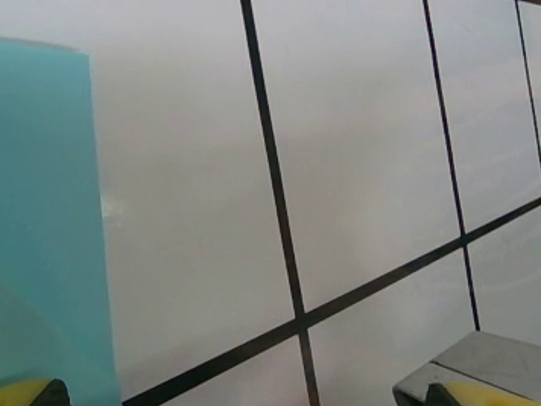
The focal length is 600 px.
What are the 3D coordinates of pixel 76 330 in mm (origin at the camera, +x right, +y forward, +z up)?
(-35, 106, -23)

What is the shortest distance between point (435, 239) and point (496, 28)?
0.388 feet

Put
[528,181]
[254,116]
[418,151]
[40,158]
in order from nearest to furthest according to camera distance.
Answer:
1. [40,158]
2. [254,116]
3. [418,151]
4. [528,181]

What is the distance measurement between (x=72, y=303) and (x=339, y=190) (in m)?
0.087

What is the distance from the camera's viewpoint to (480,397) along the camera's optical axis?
0.276ft

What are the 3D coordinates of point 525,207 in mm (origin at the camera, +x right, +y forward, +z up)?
(116, 281, -2)

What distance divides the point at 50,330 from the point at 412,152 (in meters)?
0.139

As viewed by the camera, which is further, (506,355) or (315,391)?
(315,391)

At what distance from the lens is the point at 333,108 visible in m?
0.172

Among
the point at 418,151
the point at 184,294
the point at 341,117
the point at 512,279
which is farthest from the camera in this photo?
the point at 512,279

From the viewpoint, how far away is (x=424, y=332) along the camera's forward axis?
0.658ft

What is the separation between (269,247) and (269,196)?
12 mm

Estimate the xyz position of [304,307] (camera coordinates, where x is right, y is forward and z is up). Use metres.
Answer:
(0.009, 0.155, -0.027)

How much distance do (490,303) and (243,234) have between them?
14.1 centimetres

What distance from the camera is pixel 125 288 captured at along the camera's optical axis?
115 millimetres

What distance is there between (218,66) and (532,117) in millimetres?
212

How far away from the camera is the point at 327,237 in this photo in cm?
16.5

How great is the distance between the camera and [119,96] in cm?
11.7

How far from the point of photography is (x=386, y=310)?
0.604ft

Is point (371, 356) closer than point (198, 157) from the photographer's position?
No

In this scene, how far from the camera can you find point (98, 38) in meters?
0.114

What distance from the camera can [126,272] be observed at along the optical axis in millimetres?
115

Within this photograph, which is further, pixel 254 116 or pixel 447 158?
pixel 447 158
